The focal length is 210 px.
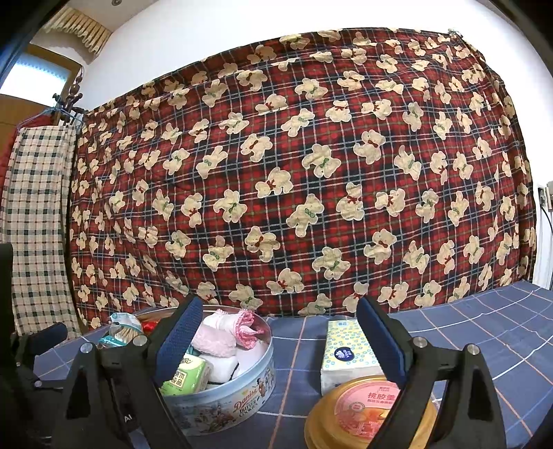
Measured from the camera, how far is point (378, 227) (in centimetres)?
40.0

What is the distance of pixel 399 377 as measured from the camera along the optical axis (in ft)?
0.193

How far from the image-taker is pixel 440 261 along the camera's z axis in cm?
39.0

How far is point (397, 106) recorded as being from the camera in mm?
354

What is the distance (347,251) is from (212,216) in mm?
291

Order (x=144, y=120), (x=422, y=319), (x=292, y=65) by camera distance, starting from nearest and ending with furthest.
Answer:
(x=422, y=319) < (x=292, y=65) < (x=144, y=120)

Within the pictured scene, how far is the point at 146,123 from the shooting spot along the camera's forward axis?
493 millimetres

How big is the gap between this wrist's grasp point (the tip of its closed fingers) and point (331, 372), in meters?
0.141

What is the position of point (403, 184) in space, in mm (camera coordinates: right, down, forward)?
(264, -114, 385)

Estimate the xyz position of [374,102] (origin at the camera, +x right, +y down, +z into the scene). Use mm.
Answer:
(215, -305, 372)

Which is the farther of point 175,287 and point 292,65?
point 175,287

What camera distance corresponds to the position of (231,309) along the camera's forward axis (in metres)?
0.368

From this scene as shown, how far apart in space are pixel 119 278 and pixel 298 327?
606mm

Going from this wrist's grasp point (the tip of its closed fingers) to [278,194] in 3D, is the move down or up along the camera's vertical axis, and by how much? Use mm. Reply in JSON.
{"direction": "up", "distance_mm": 122}

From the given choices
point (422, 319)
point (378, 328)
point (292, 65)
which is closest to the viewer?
point (378, 328)

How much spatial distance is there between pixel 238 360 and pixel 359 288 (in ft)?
0.930

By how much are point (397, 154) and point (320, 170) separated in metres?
0.177

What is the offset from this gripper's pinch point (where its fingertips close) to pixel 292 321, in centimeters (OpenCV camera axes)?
(2.8, 14.2, 30.1)

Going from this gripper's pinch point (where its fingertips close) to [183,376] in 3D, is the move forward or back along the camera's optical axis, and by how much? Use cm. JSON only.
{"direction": "forward", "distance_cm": 5.4}

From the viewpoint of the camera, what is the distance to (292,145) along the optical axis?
1.333ft

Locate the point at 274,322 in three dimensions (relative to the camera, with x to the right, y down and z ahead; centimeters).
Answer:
(-0.9, 18.1, 42.9)

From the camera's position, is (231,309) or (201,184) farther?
(201,184)

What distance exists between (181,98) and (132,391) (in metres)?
0.632

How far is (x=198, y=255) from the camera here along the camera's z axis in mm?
459

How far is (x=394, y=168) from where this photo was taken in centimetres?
38.4

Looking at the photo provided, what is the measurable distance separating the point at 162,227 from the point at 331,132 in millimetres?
448
